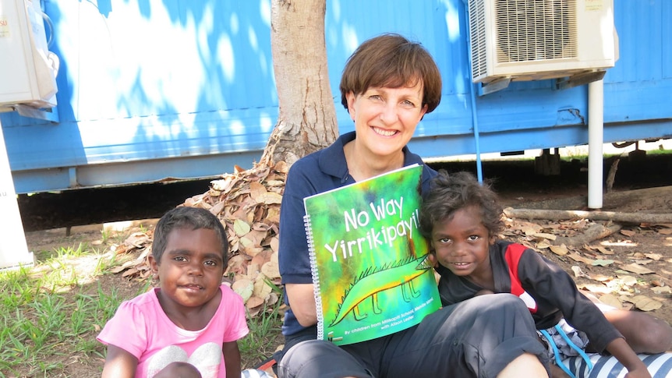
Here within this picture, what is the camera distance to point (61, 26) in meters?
4.48

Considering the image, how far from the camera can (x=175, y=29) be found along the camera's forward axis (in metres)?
4.61

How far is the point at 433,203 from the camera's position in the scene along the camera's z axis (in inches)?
68.4

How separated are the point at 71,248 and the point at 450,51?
158 inches

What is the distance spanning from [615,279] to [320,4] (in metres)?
2.74

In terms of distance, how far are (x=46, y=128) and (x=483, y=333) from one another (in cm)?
472

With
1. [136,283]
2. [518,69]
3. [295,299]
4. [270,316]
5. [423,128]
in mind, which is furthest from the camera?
[423,128]

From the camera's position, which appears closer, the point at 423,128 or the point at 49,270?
the point at 49,270

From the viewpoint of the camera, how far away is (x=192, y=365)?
1505 mm

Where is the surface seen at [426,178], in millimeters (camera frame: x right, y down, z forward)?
(378, -42, 1907)

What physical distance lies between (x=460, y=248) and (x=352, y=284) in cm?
47

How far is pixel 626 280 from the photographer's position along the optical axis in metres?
3.09

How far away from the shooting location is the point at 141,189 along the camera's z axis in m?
6.99

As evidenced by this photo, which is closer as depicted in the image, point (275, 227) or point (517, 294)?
point (517, 294)

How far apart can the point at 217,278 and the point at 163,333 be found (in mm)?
259

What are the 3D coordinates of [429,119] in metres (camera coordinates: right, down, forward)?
(1.00, -0.74, 4.90)

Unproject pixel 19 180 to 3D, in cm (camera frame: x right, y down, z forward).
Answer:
(-323, -9, 468)

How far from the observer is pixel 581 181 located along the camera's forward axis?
20.7 feet

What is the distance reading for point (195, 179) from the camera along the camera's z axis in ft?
24.4

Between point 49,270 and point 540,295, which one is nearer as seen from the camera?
point 540,295

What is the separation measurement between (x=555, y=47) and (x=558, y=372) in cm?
323

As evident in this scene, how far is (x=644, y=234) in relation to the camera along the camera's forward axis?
13.2ft

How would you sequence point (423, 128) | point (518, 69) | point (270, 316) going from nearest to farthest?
point (270, 316), point (518, 69), point (423, 128)
